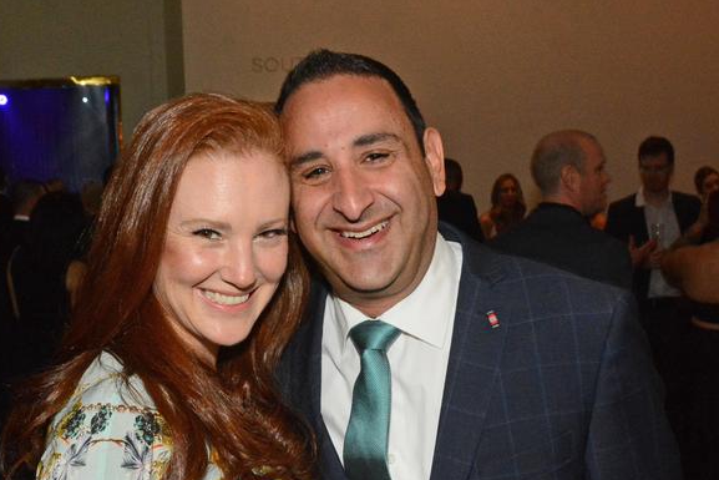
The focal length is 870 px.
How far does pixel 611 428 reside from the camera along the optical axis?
163 cm

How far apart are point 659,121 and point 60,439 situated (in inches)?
277

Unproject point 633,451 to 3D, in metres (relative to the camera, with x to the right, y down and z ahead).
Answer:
(0.52, 0.40, 1.65)

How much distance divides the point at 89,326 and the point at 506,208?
5.26 metres

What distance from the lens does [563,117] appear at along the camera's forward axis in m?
7.62

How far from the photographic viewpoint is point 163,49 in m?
8.66

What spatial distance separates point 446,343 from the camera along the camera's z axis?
1793mm

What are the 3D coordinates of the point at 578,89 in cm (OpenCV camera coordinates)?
(190, -131, 759)

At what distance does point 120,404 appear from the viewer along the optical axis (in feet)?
4.72

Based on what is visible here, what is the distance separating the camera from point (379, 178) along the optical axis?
178 cm

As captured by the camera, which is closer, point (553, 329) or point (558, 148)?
point (553, 329)

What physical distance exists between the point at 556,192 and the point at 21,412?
298cm

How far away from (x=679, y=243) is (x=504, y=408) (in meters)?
3.88

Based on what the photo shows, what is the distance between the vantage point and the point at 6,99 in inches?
346

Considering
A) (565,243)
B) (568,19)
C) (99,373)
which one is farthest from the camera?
(568,19)

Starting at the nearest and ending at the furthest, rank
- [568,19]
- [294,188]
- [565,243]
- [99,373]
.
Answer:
[99,373] → [294,188] → [565,243] → [568,19]

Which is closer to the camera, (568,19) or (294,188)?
(294,188)

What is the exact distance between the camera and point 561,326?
1689 mm

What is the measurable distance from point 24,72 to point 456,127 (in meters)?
4.35

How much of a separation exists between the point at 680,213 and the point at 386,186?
174 inches

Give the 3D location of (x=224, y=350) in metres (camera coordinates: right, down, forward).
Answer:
(-0.31, 0.26, 2.01)

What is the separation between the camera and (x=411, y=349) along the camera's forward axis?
181cm

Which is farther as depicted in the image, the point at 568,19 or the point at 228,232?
the point at 568,19
